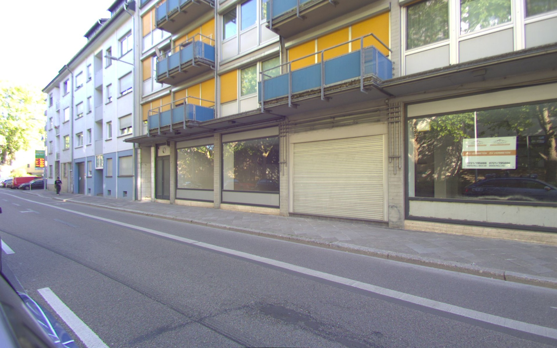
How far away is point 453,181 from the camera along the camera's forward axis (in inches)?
535

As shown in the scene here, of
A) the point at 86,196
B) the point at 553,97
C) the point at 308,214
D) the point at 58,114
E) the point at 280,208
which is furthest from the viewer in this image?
the point at 58,114

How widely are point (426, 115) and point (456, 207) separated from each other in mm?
2385

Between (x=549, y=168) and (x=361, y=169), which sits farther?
(x=549, y=168)

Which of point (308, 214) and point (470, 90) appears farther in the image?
point (308, 214)

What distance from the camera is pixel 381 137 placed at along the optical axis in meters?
8.26

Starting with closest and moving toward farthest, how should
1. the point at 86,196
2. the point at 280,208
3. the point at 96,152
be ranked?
the point at 280,208 < the point at 96,152 < the point at 86,196

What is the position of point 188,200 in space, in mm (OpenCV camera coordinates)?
(-4396, 1357, 14896)

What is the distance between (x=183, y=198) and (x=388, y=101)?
11137mm

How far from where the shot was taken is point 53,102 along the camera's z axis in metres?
34.7

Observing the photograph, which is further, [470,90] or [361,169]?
[361,169]

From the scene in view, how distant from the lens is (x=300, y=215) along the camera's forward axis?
10.1 meters

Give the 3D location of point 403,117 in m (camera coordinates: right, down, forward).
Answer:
(3.52, -1.45, 7.85)

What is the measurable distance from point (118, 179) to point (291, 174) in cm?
1572

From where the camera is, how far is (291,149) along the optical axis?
10436 mm

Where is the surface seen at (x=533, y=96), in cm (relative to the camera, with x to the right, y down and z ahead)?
(549, -158, 614)

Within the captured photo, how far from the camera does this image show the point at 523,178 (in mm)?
16797

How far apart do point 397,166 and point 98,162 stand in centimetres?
2393

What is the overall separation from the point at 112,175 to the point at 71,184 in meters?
10.8

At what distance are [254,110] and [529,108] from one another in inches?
297

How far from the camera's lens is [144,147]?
61.1ft

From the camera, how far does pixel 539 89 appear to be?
19.8 feet

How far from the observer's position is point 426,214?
750cm
